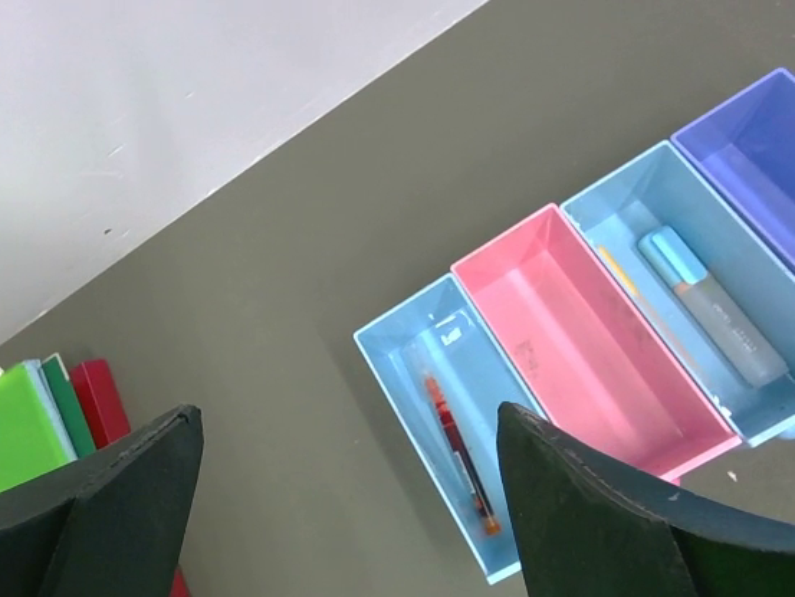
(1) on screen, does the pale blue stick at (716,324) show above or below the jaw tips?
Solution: Above.
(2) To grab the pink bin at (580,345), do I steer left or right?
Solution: Right.
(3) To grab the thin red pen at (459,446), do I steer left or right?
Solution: Right.
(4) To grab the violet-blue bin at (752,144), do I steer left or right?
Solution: Right.
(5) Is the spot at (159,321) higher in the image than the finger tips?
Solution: Yes.
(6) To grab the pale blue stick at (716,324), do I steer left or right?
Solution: Right.
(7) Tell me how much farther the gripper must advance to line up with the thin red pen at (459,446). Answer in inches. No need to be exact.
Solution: 5 inches.
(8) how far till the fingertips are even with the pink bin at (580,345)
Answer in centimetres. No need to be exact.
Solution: 17 centimetres.
